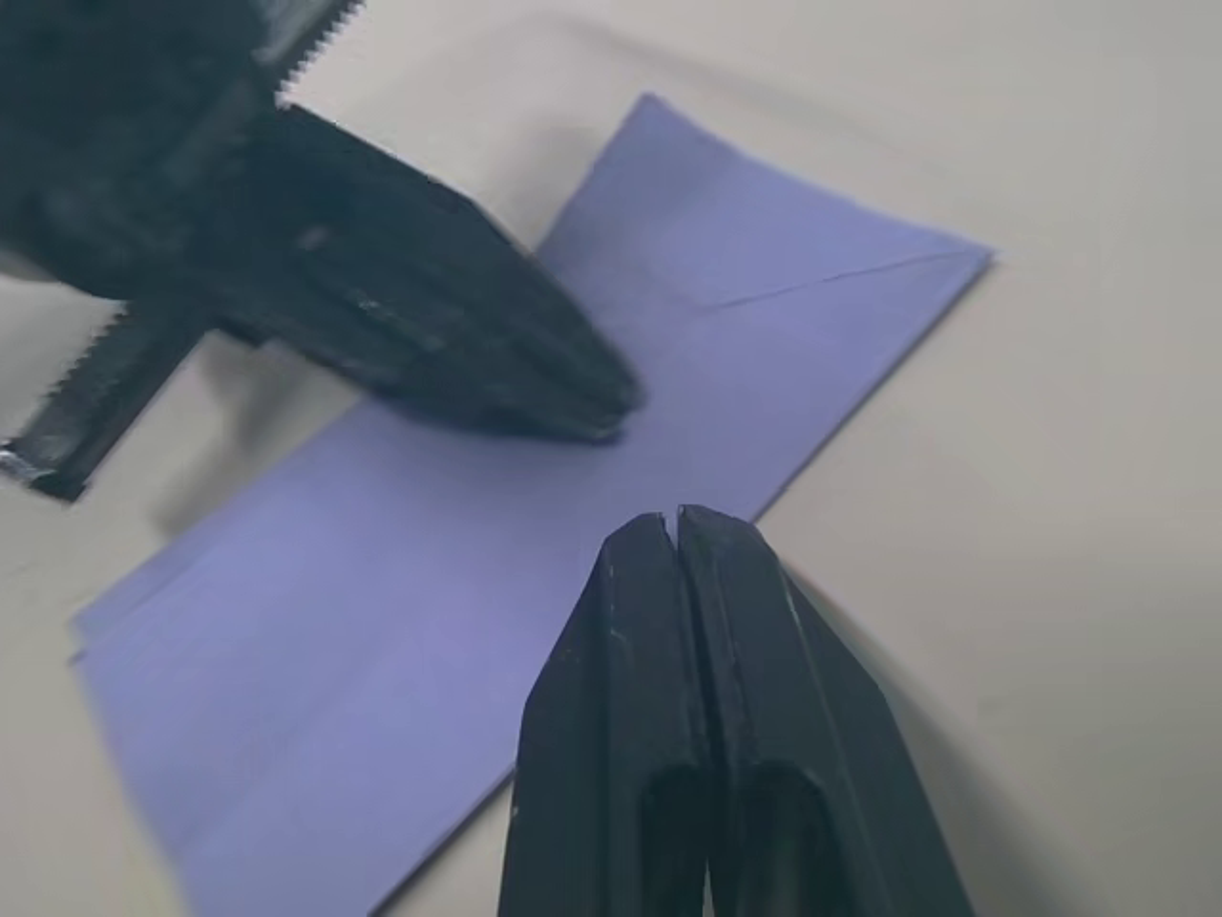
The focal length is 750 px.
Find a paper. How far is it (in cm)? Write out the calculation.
Pixel: (312, 677)
Edge pixels: (153, 829), (840, 199)
Size in pixels = sqrt((840 - 153)**2 + (829 - 199)**2) = 932 px
Real size ~ 14.5 cm
Distance from the camera = focal length * real size / size in pixels = 750 * 14.5 / 932 = 11.7 cm
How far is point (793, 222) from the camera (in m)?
0.13
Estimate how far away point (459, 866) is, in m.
0.09
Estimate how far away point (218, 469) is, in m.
0.15
